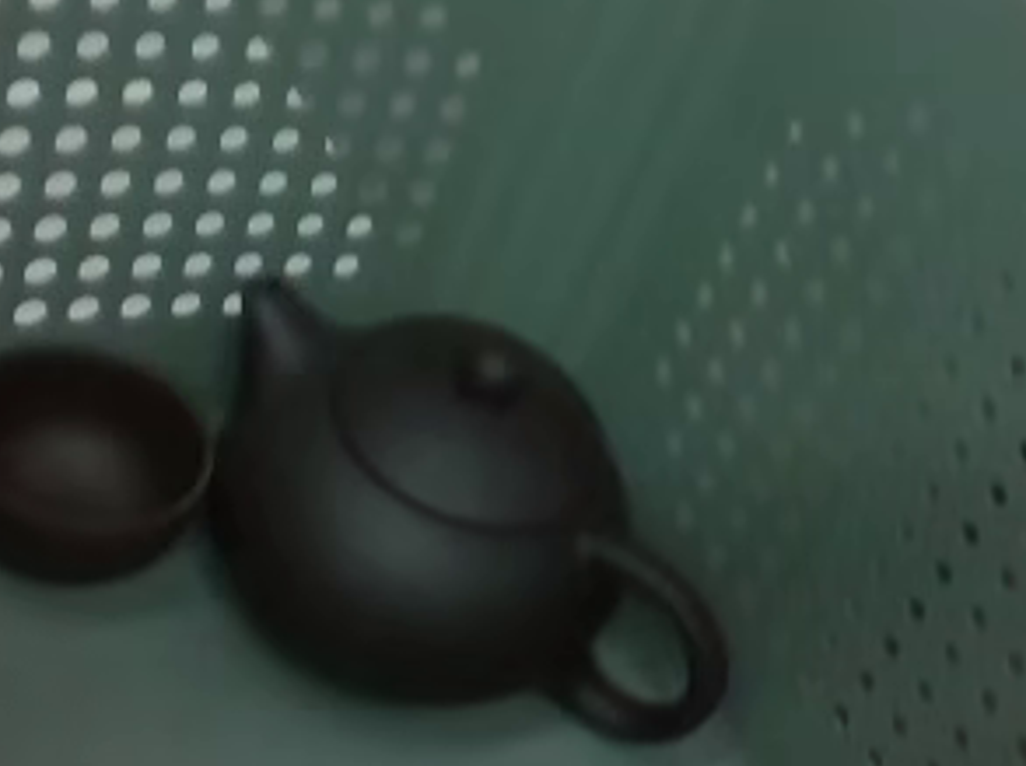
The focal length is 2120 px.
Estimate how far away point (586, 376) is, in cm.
44.3
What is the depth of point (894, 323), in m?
0.38
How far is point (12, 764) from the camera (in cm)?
36.0
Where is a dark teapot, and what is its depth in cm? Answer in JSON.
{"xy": [425, 522], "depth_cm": 38.1}
